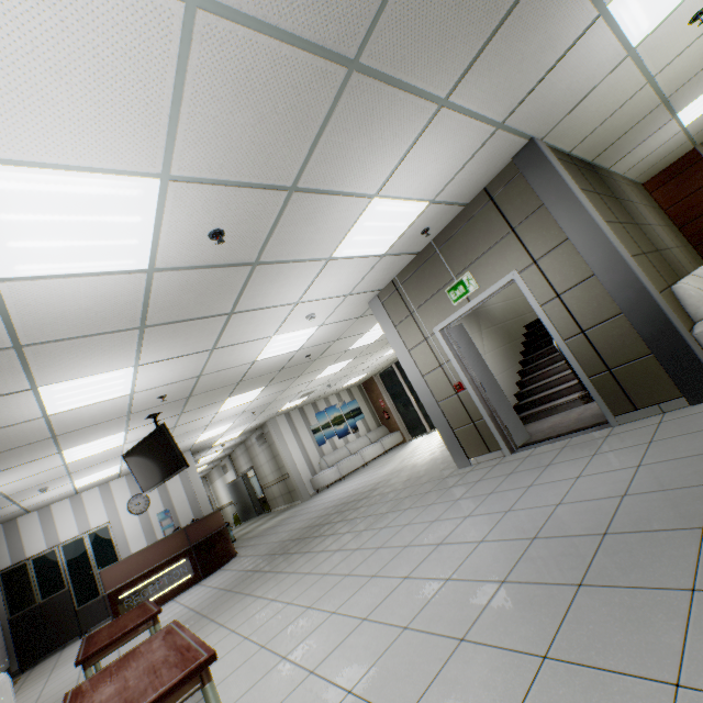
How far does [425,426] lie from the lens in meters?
14.6

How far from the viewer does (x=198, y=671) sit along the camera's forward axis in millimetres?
1934

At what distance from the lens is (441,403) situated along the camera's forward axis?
19.1 ft

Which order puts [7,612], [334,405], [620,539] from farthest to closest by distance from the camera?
[334,405]
[7,612]
[620,539]

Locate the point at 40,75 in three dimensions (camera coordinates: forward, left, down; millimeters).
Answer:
(1583, 1402, -1244)

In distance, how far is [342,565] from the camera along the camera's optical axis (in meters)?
4.12

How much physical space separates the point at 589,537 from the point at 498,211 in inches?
147

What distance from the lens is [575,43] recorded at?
298cm

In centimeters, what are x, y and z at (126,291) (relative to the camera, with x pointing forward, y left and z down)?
(316, 202, -54)

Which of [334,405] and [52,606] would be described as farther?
[334,405]

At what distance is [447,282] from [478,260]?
1.86 feet

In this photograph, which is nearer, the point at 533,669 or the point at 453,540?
the point at 533,669

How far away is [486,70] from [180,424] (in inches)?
328

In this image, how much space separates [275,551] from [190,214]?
6368 mm

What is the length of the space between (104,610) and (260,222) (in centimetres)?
1067

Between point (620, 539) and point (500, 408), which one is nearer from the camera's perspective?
point (620, 539)

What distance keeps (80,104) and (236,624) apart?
484 centimetres

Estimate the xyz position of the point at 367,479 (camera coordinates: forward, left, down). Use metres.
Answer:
(10.14, -0.46, 3.69)

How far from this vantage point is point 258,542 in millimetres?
8969

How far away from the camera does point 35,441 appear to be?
17.0 ft

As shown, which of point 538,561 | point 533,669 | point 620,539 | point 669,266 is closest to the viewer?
point 533,669

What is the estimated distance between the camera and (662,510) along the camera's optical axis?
7.09ft

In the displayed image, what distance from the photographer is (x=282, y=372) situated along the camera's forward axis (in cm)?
824
